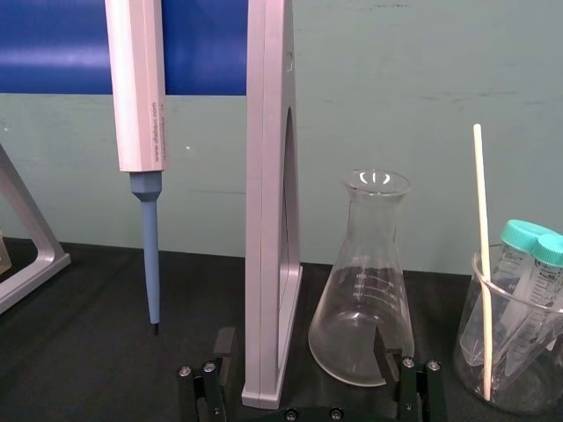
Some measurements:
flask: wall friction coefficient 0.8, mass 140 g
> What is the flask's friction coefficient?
0.8
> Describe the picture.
A pipette hangs beside a pale stand on a black surface, with an empty conical flask and a clear beaker holding capped tubes and a thin stick to the right.
> How far is it from point (406,177) over to the flask at pixel (366,290) in cm?
Estimated: 41.8 centimetres.
> Please tell me the depth of the flask at pixel (366,290) as seen from the camera. Measure in cm.
I'd estimate 22.7 centimetres.
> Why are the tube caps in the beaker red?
The tube caps in the beaker are actually teal, not red.
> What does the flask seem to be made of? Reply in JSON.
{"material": "glass"}
